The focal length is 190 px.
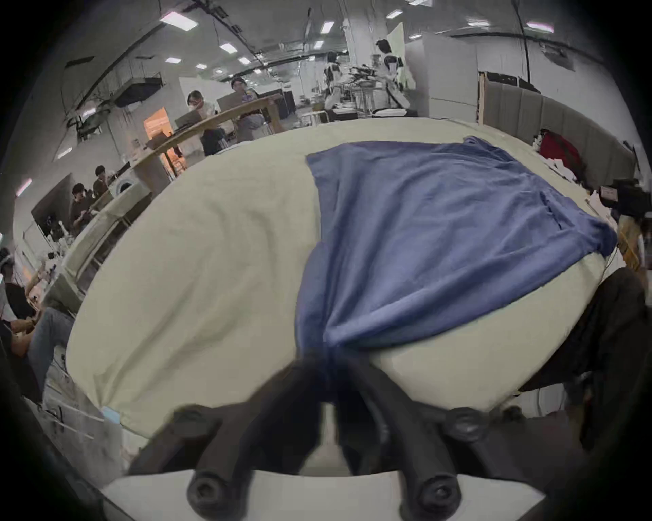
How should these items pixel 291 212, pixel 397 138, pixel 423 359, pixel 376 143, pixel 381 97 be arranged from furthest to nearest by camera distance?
pixel 381 97, pixel 397 138, pixel 376 143, pixel 291 212, pixel 423 359

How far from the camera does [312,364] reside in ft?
0.28

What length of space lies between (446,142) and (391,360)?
64.1 centimetres

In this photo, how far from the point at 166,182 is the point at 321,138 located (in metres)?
2.48

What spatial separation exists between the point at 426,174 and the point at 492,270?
9.06 inches

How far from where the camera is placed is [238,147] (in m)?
0.85

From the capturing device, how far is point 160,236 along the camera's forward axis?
12.53 inches

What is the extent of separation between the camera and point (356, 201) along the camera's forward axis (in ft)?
0.85

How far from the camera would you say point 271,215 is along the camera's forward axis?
0.888ft

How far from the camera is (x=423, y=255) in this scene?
0.17m

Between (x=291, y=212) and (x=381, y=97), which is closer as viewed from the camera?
(x=291, y=212)

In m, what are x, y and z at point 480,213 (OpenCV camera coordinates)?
(0.212, -0.066, 0.207)

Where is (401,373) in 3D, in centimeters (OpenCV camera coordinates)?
(4.9, 7.4, 10.7)

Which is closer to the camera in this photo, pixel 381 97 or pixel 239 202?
pixel 239 202

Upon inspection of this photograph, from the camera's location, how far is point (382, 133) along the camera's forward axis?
0.55 metres

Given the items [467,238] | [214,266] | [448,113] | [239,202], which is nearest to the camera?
[467,238]

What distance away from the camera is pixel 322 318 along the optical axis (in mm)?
140

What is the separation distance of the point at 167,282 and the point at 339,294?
0.24m

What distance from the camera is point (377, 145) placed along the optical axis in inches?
15.17

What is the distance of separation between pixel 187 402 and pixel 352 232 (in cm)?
23.9

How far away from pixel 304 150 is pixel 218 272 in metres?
0.45

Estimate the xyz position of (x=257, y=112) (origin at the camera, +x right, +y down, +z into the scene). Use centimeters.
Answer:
(-85.2, -184.8, 184.1)

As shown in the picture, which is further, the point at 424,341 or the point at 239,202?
the point at 239,202
